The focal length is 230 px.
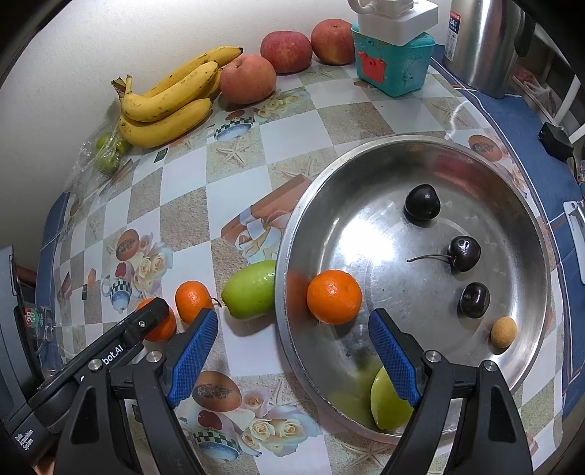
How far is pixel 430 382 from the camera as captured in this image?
0.056m

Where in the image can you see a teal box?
(393, 60)

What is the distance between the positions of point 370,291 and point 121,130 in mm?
400

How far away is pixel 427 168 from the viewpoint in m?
0.158

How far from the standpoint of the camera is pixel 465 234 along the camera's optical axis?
14.9cm

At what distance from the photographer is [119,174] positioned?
10.94 inches

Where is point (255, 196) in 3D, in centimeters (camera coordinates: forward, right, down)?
(19.8, -3.3, -5.0)

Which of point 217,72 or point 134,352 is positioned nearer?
point 134,352

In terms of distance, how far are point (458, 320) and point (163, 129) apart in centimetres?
38.8

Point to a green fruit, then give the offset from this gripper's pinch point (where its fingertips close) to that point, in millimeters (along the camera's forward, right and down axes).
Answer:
[388,406], offset (-27, 57, 57)

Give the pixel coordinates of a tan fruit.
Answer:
(504,331)

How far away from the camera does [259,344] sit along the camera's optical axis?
0.542 ft

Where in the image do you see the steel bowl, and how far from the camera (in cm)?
(402, 143), 14.8 cm

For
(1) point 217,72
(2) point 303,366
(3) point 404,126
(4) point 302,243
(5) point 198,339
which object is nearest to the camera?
(5) point 198,339

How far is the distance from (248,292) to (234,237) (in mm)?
66

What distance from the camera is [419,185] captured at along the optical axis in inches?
6.49

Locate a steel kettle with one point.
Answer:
(483, 44)

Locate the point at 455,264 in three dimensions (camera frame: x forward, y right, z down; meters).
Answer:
(0.137, 0.125, 0.010)

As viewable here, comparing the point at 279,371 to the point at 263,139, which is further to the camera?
the point at 263,139

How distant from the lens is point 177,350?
7.5 cm

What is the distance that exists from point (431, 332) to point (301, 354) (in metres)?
0.101

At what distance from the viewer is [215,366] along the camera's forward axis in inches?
6.58
